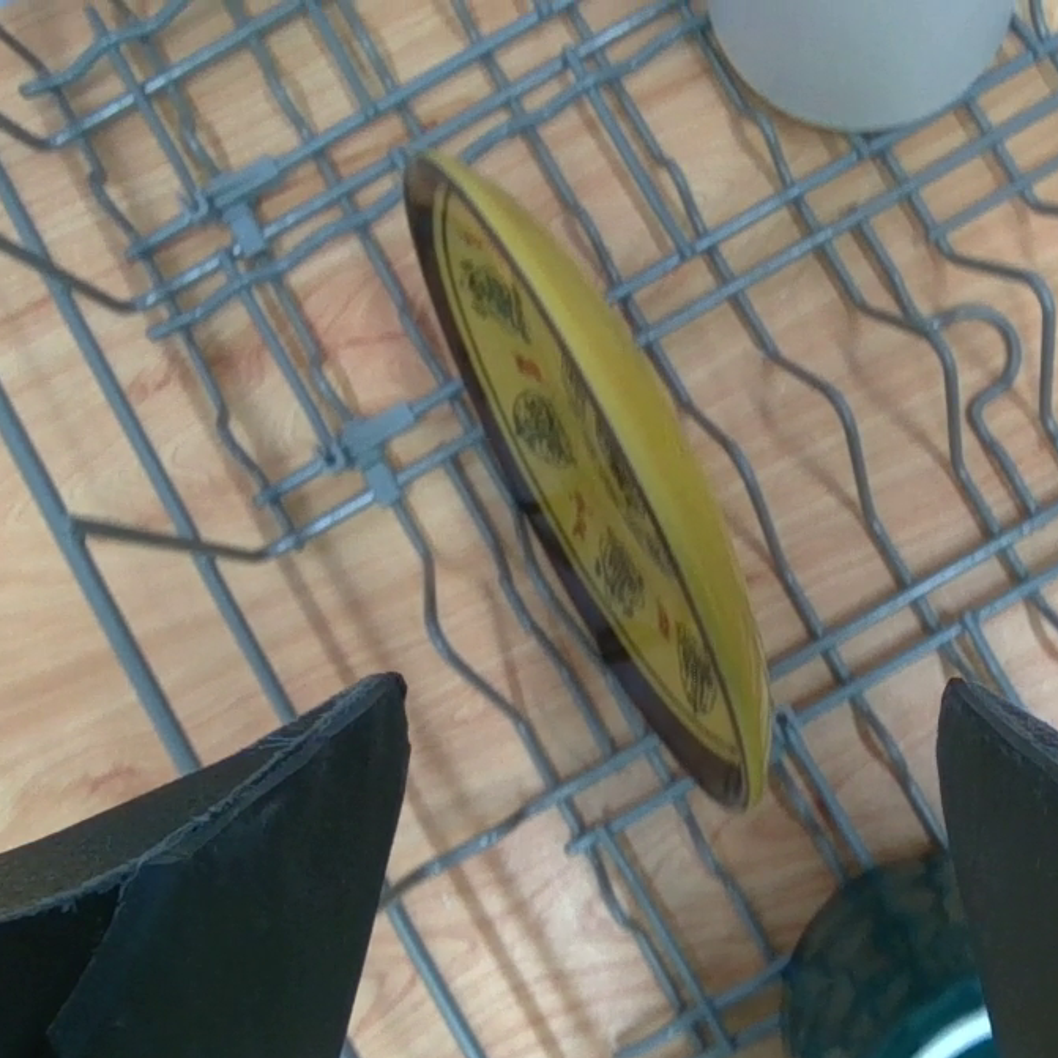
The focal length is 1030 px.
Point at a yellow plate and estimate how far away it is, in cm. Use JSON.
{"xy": [560, 336], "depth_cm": 15.9}
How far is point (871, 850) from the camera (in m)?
0.290
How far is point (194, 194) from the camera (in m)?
0.297
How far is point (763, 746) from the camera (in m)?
0.195
